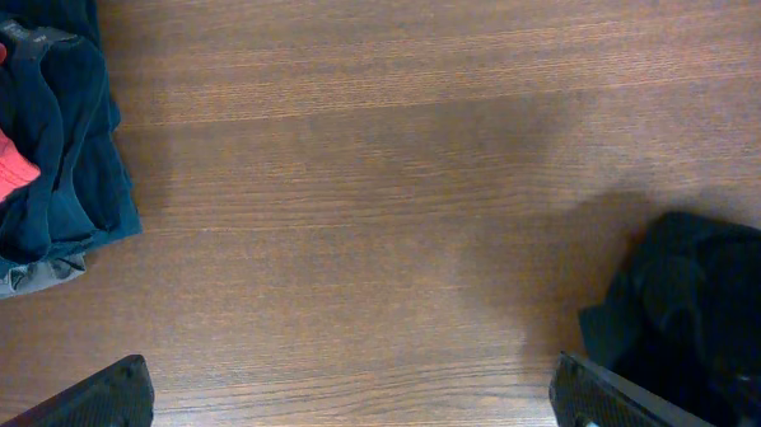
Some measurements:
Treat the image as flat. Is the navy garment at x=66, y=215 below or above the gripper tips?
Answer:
Above
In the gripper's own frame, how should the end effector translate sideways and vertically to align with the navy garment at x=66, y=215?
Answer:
Left: 0.229 meters, down: 0.061 meters
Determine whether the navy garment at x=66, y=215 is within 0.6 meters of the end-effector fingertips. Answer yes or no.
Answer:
Yes
